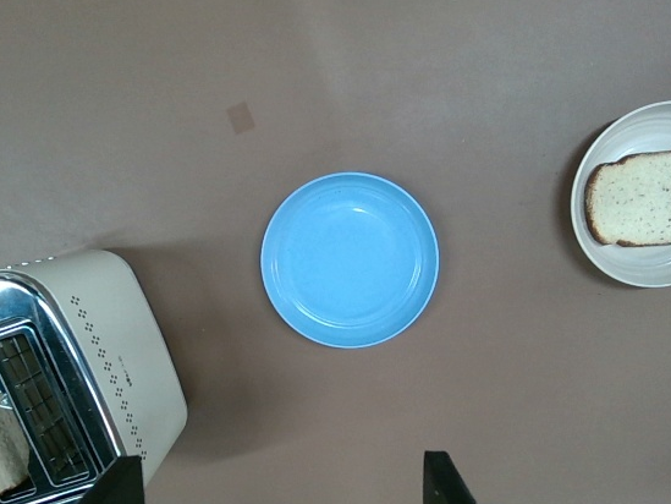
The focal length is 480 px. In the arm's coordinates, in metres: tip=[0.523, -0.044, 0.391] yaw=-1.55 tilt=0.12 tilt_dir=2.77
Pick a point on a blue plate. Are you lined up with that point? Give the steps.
Blue plate: at (350, 248)
Where the gripper would land: (322, 272)
Gap right in the picture ≈ 0.032 m
Gap up in the picture ≈ 0.026 m
Picture right, in the arm's axes = (cos(yaw), sin(yaw)) = (cos(-1.55), sin(-1.55)) = (0.021, -1.000)
Picture up, in the arm's axes = (-sin(yaw), cos(yaw)) = (1.000, 0.021)
Move = gap right * picture right + gap up * picture up = 0.032 * (0.021, -1.000) + 0.026 * (1.000, 0.021) = (0.027, -0.031) m
Goal = tip + move = (0.523, -0.044) + (0.027, -0.031) = (0.550, -0.075) m
Length of the move = sqrt(0.027^2 + (-0.031)^2) = 0.041 m
Lined up (within 0.02 m)? 0.041 >= 0.02, so no
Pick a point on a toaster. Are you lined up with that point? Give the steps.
Toaster: at (61, 333)
Where the gripper would land: (322, 272)
Gap right in the picture ≈ -0.211 m
Gap up in the picture ≈ -0.019 m
Picture right, in the arm's axes = (cos(yaw), sin(yaw)) = (cos(-1.55), sin(-1.55)) = (0.021, -1.000)
Picture up, in the arm's axes = (-sin(yaw), cos(yaw)) = (1.000, 0.021)
Move = gap right * picture right + gap up * picture up = -0.211 * (0.021, -1.000) + (-0.019) * (1.000, 0.021) = (-0.023, 0.211) m
Goal = tip + move = (0.523, -0.044) + (-0.023, 0.211) = (0.500, 0.167) m
Length of the move = sqrt((-0.023)^2 + 0.211^2) = 0.212 m
Lined up (within 0.02 m)? 0.212 >= 0.02, so no
